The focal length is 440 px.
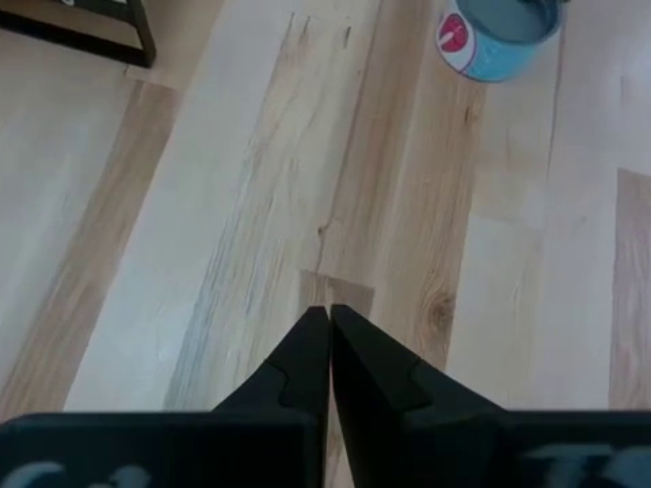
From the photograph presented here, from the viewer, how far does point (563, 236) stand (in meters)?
0.263

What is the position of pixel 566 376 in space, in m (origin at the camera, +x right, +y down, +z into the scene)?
(0.125, 0.069, 0.239)

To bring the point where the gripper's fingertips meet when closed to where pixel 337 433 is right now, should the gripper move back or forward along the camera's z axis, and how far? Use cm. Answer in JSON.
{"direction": "forward", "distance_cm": 10.3}

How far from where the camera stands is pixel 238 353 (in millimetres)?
214

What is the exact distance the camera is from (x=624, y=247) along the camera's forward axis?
0.879 ft

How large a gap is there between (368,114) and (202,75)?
0.332 feet

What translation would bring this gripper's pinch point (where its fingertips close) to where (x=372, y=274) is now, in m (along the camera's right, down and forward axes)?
(0.024, -0.004, 0.128)

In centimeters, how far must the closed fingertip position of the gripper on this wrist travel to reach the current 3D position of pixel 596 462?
7.5

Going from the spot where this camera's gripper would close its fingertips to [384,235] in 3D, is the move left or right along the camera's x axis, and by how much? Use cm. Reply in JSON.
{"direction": "right", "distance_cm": 3.1}

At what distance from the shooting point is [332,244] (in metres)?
0.239

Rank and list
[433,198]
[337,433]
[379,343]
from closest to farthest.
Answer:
[379,343] → [337,433] → [433,198]

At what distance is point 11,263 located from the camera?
0.207 m

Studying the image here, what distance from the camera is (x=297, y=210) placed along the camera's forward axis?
0.241 m

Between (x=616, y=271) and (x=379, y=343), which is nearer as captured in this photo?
(x=379, y=343)

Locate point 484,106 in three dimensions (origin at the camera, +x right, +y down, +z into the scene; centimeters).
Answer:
(9.8, -8.5, 28.2)

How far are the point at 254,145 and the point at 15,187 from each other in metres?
0.130

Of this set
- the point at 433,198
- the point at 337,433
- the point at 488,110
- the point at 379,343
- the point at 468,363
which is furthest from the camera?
the point at 488,110

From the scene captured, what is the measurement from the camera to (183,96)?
9.84 inches

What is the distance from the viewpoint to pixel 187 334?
21.3cm

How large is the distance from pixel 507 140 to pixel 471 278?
93 millimetres

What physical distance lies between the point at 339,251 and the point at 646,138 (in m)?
0.214

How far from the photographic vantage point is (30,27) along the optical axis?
9.66 inches

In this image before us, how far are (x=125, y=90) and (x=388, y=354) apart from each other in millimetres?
236

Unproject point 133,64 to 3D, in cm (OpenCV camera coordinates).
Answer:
(-11.3, -10.6, 25.0)

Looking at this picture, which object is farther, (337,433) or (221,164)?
(221,164)

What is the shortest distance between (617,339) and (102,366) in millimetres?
269

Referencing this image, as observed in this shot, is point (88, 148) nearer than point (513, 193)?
Yes
